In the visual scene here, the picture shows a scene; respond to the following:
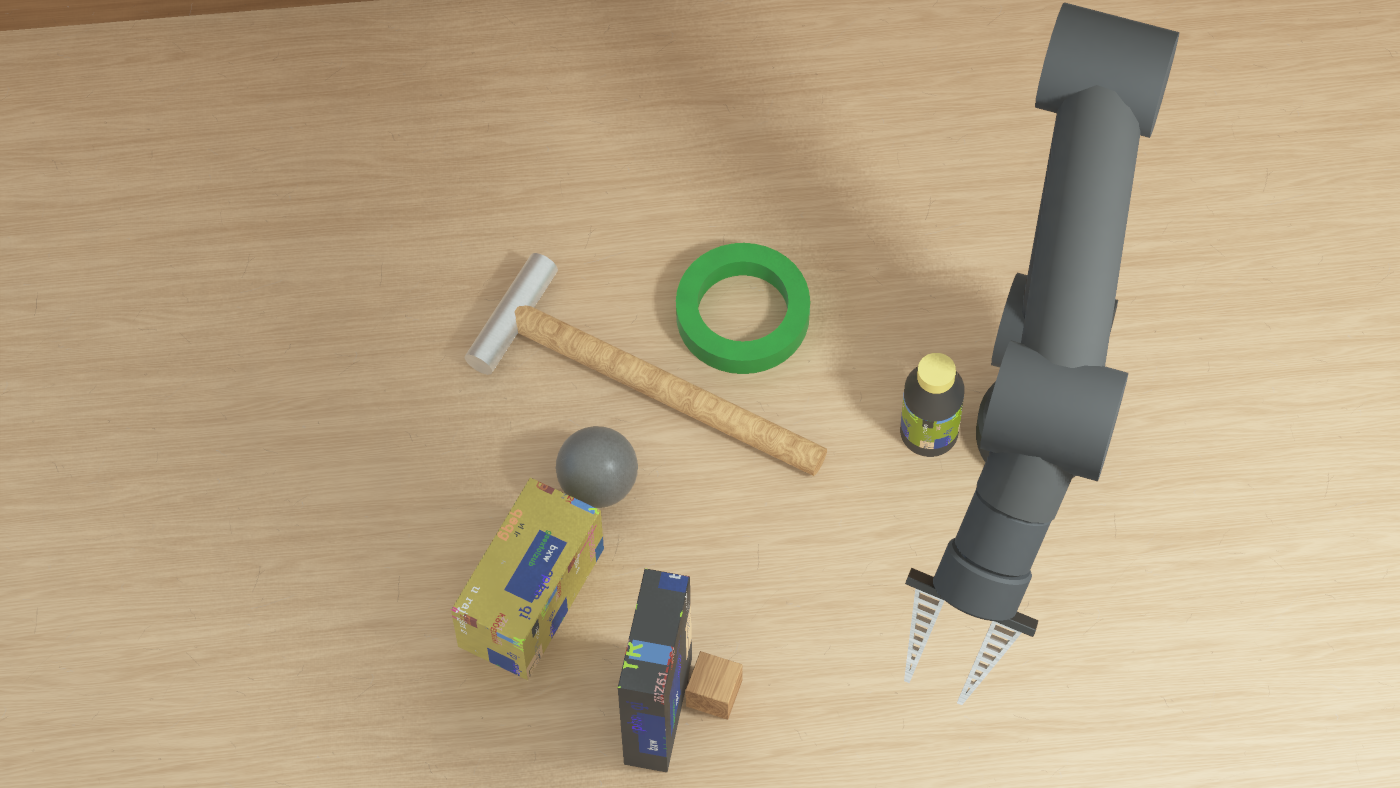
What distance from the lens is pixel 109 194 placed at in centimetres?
279.3

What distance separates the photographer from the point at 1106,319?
215.7 centimetres

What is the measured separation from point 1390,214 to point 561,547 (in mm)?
781

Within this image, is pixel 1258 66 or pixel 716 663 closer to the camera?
pixel 716 663

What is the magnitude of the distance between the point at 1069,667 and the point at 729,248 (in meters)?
0.46

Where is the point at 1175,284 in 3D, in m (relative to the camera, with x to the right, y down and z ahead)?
(0.402, -0.092, 2.745)

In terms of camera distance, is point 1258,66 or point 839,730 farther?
point 1258,66

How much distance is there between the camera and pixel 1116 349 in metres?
2.72

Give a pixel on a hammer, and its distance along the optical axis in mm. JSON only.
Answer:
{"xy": [626, 368], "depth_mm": 2685}

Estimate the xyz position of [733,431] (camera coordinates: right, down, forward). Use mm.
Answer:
(27, 31, 2664)

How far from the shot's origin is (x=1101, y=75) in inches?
85.91

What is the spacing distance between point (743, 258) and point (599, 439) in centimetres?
22.7

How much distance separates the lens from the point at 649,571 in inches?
96.44

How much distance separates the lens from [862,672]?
8.486 feet

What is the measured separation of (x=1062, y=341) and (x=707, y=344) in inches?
23.67

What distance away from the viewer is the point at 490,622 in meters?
2.53

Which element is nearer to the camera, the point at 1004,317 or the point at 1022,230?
the point at 1004,317

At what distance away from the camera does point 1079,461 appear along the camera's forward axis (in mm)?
2131
